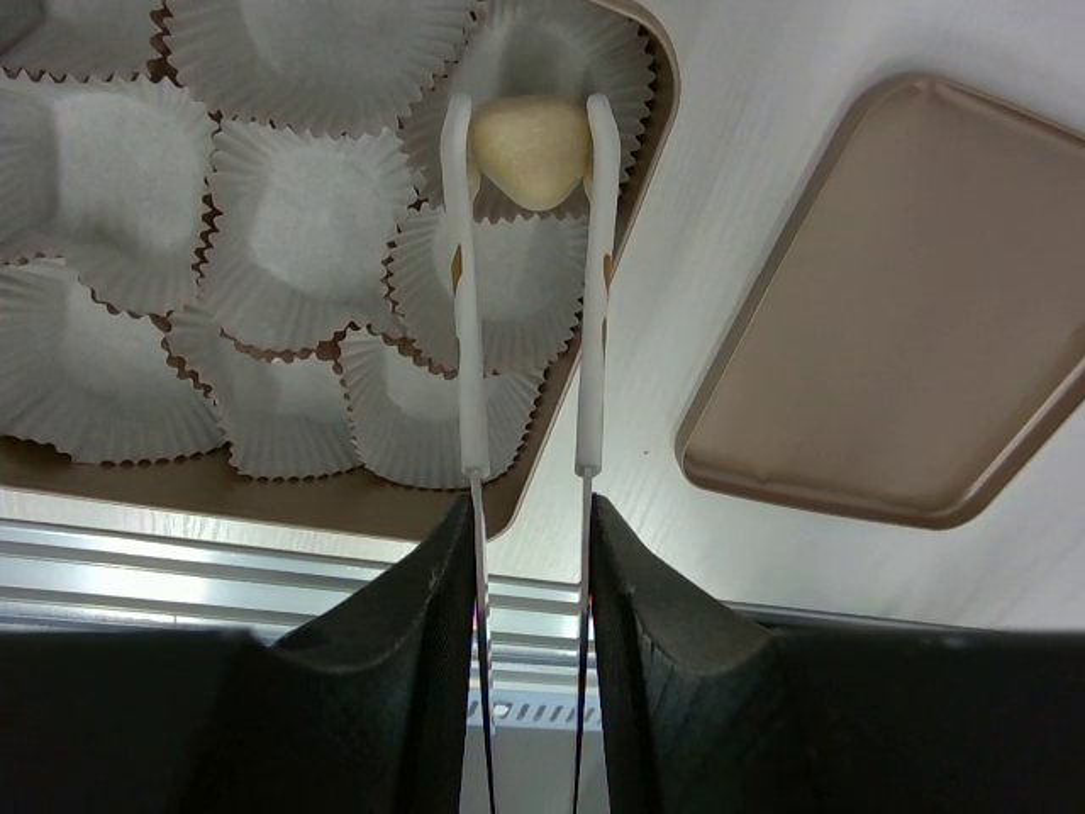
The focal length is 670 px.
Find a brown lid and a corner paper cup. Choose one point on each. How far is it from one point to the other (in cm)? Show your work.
Brown lid: at (899, 363), depth ≈ 30.3 cm
Corner paper cup: at (89, 382), depth ≈ 24.2 cm
Gap across the image ≈ 33.2 cm
Depth gap = 30.3 - 24.2 = 6.1 cm
Straight-line distance = sqrt(gap across the image^2 + depth gap^2) = sqrt(33.2^2 + 6.1^2) = 33.8 cm
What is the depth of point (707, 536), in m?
0.352
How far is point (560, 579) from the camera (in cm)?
35.4
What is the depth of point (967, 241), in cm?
27.0
